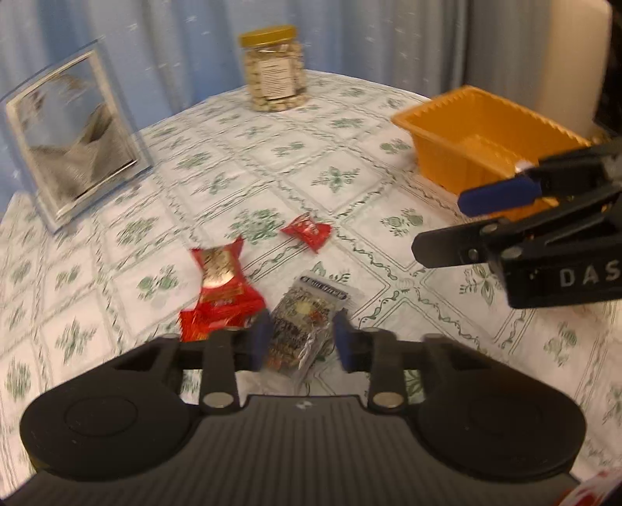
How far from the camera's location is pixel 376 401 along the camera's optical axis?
6.1 cm

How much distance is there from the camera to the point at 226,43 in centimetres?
55.9

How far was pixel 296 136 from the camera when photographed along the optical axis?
1.180ft

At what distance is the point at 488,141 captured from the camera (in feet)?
1.074

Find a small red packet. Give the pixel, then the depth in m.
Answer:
[308,231], 0.230 m

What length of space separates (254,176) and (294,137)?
9.3cm

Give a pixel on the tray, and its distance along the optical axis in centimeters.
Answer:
(446, 129), 29.3 centimeters

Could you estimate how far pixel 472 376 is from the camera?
2.46 inches

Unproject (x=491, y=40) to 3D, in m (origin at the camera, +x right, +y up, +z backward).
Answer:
(0.748, 0.819, -0.753)

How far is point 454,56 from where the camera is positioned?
3.110 ft

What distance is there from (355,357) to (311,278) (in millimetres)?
99

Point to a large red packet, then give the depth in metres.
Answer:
(221,288), 0.188 metres

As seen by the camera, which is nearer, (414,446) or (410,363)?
(414,446)

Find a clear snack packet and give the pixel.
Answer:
(306, 311)

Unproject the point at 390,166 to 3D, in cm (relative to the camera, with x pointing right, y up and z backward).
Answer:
(9.4, 8.6, -29.8)

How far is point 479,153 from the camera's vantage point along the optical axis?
1.015 ft

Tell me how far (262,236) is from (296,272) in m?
0.050

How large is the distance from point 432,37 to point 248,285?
1.255 m

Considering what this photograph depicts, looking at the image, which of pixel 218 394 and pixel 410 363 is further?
pixel 410 363

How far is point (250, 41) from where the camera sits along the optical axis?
0.357 metres

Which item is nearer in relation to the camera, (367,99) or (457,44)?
(367,99)
